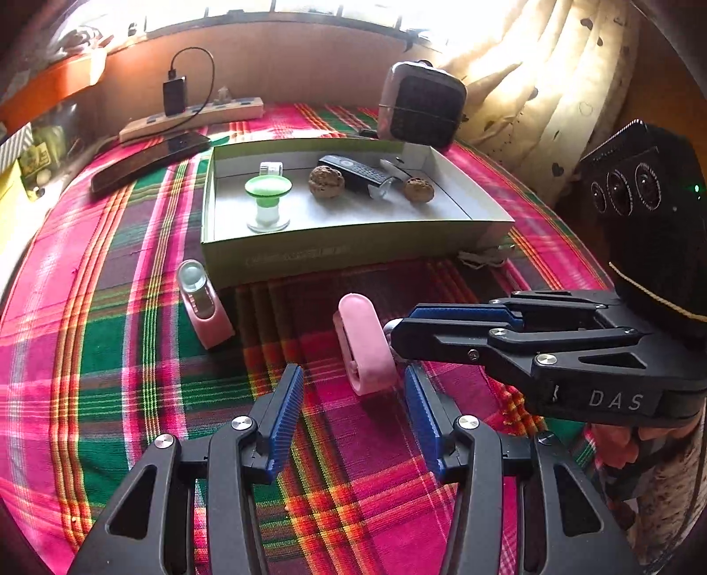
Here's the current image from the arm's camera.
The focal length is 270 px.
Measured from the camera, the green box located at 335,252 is six inches away.
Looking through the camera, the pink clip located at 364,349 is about five inches away.
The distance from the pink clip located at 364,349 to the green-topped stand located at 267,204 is five inches.
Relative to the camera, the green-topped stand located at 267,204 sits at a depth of seven inches.
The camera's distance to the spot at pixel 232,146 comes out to eight inches.
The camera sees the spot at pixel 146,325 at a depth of five inches.
